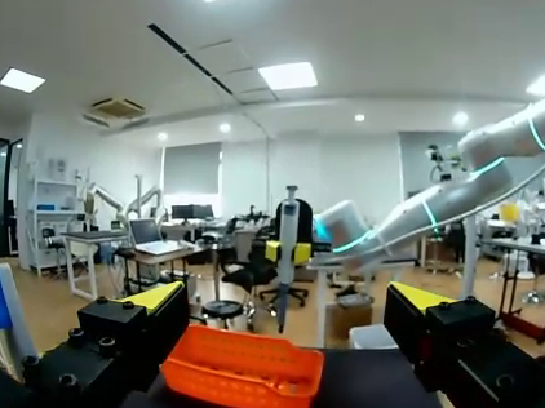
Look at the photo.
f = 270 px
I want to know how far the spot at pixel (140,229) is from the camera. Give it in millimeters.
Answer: 2158 mm
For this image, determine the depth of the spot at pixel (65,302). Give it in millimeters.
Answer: 2285 mm
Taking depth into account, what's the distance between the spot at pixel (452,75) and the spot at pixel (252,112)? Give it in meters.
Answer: 2.923 m
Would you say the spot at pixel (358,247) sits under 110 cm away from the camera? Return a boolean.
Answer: true
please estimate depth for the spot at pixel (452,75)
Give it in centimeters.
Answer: 249.9 cm
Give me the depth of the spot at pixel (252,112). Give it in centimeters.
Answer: 405.4 cm
